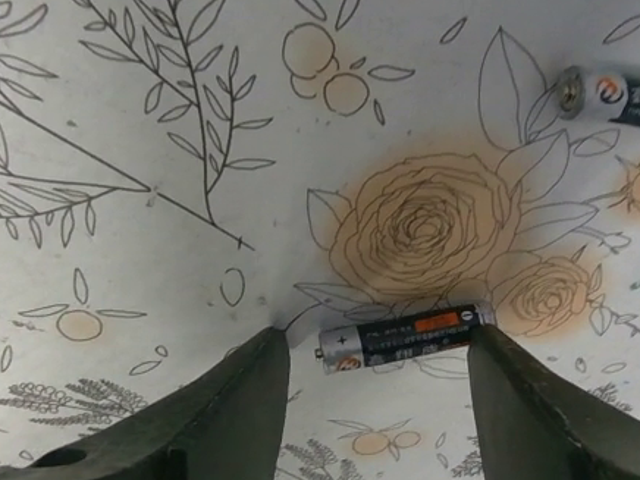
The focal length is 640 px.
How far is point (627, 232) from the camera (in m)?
0.152
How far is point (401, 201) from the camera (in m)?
0.133
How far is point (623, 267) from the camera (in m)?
0.160
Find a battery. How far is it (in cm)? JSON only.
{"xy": [407, 338], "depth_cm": 15.2}
